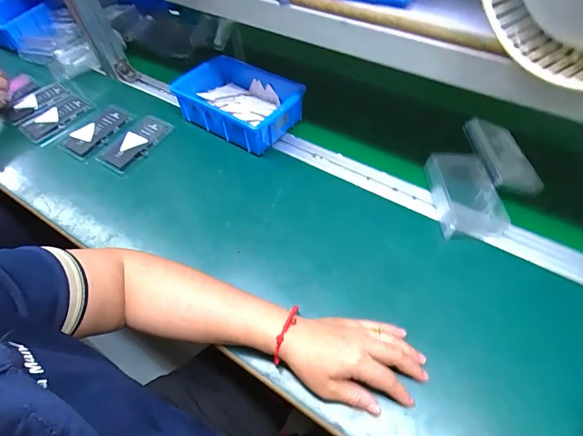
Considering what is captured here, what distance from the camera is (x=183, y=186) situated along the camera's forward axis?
560 millimetres

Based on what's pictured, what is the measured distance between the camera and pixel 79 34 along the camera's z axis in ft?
2.586

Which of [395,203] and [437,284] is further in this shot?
[395,203]

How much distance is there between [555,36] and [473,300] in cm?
28.5

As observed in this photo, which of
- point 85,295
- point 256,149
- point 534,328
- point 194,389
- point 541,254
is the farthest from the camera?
point 256,149

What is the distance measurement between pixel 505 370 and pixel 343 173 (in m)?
0.328

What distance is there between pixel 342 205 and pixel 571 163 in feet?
1.256

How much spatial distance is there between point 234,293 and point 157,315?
0.086 m

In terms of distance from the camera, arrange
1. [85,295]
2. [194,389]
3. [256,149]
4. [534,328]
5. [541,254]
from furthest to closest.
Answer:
[256,149], [194,389], [541,254], [534,328], [85,295]

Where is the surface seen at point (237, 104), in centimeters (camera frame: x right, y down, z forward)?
(-9.6, -20.1, 61.8)

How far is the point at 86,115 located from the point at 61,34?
30.8cm

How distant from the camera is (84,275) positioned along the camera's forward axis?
34.6cm

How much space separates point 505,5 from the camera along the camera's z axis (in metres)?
0.294

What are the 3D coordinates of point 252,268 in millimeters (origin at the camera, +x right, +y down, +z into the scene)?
(-53, 69, 472)

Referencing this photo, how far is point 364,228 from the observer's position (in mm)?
476

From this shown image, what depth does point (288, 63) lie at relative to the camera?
0.818m

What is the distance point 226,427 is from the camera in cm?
48.6

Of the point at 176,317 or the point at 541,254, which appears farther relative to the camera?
the point at 541,254

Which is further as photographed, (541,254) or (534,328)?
(541,254)

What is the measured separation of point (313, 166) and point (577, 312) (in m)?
0.381

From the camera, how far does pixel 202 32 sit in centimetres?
76.6

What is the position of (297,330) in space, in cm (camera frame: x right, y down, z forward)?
(0.7, 12.0, 37.1)

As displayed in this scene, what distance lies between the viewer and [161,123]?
0.630 meters
